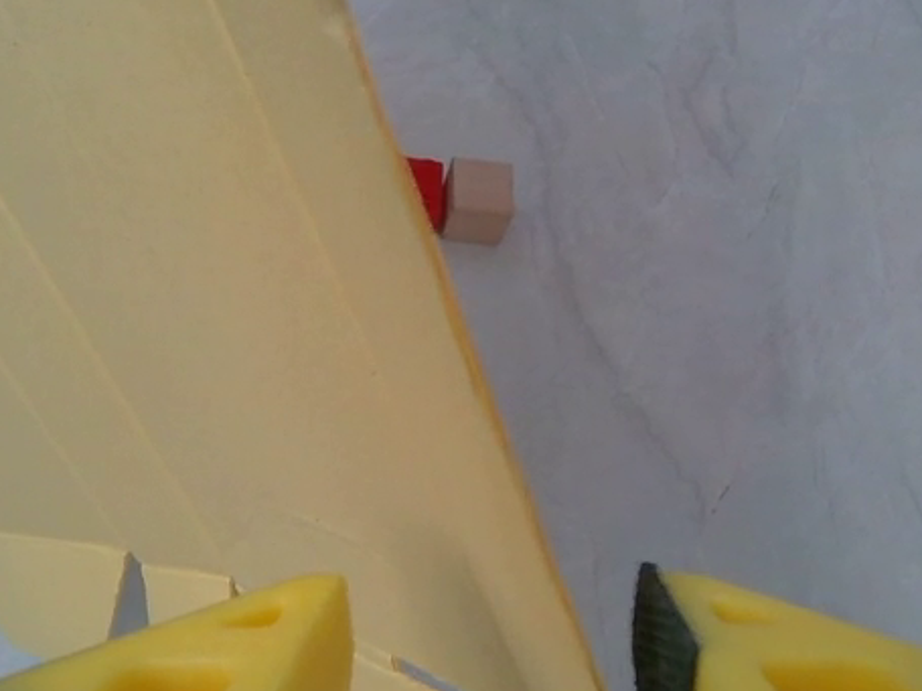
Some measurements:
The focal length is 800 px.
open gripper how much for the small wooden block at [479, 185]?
3.2 centimetres
